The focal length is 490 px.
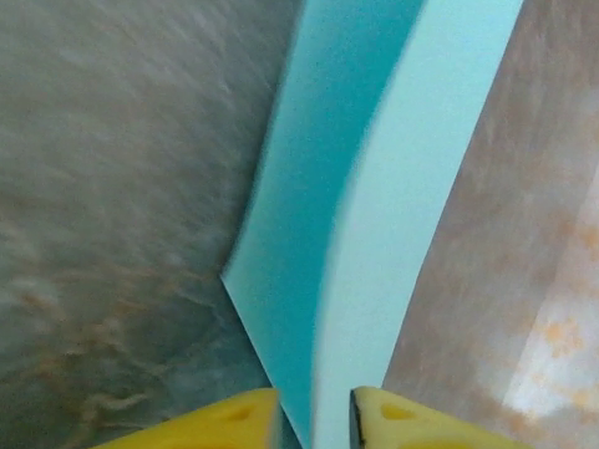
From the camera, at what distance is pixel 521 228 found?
0.342m

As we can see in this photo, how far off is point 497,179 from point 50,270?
0.226 m

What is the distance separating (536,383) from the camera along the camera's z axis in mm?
668

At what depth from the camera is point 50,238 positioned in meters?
0.070

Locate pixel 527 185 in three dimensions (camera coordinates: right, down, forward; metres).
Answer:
(0.147, -0.025, 0.311)

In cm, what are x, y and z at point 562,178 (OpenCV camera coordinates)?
(22.5, -3.9, 41.3)

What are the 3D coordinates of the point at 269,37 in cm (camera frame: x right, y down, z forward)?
(-0.5, -3.4, 9.0)

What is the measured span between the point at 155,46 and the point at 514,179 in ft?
0.823

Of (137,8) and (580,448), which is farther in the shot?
(580,448)

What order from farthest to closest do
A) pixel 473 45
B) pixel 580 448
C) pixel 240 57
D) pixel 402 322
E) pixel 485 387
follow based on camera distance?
pixel 580 448, pixel 485 387, pixel 402 322, pixel 473 45, pixel 240 57

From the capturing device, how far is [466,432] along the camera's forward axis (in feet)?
0.232

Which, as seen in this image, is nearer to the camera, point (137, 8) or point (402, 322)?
point (137, 8)

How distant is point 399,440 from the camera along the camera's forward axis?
0.226 feet

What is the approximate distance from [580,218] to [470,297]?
1.584 ft

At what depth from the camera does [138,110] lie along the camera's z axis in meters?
0.074

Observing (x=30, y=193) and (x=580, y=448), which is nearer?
(x=30, y=193)

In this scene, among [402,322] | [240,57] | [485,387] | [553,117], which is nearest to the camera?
[240,57]

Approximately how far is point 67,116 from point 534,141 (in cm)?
28.0

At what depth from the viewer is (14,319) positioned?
0.070 metres

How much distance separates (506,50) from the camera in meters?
0.195

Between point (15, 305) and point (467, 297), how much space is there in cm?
25.7

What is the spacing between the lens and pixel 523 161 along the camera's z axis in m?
0.279
